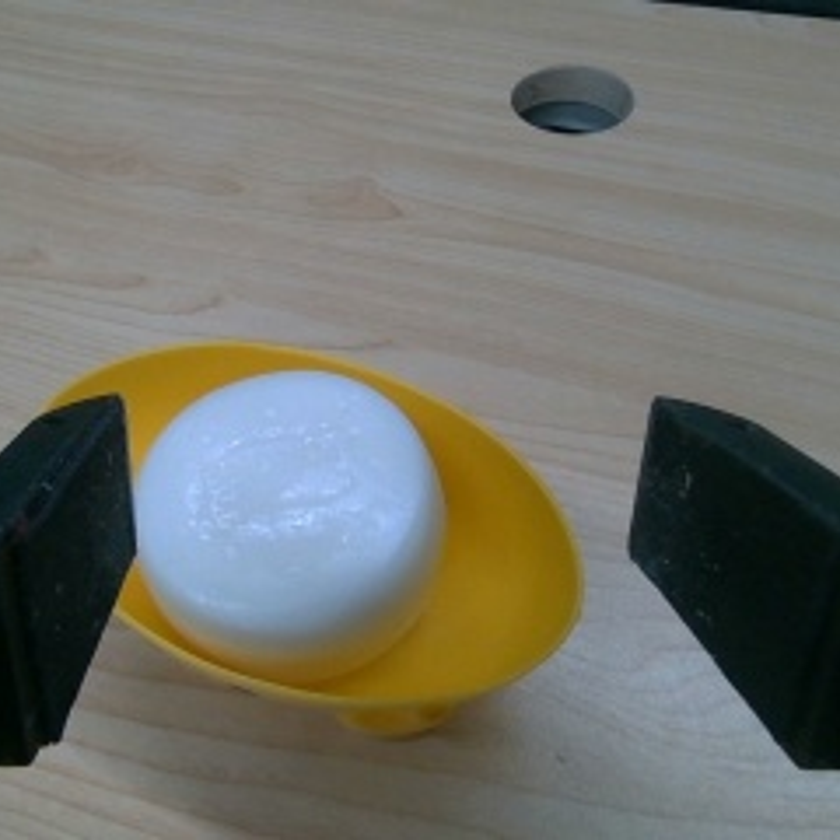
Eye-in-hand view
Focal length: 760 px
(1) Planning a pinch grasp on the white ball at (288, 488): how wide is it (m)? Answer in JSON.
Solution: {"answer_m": 0.061}
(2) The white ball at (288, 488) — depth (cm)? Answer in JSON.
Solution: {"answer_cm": 15.5}
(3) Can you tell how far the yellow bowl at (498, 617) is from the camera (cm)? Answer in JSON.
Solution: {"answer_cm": 15.6}
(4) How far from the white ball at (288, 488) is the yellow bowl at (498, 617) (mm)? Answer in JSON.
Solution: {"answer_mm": 51}
